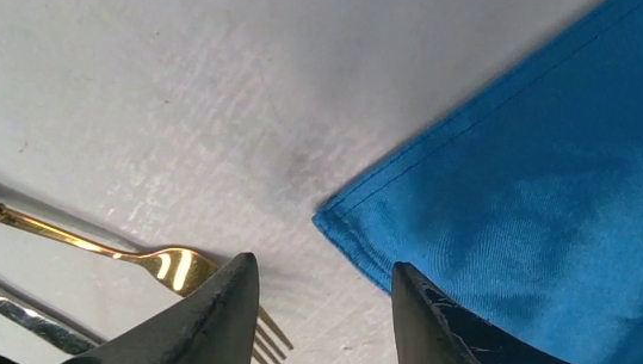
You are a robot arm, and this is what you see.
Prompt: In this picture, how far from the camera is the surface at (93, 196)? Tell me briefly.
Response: The range from the camera to the surface at (93, 196) is 166 millimeters.

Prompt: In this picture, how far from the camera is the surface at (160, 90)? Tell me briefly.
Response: The range from the camera to the surface at (160, 90) is 142 millimeters.

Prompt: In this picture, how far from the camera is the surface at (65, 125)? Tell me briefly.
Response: The range from the camera to the surface at (65, 125) is 152 millimeters.

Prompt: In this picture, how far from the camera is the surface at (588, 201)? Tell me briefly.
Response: The range from the camera to the surface at (588, 201) is 150 millimeters.

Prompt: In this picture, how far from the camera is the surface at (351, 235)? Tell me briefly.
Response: The range from the camera to the surface at (351, 235) is 165 millimeters.

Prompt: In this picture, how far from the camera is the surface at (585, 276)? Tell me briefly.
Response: The range from the camera to the surface at (585, 276) is 166 millimeters.

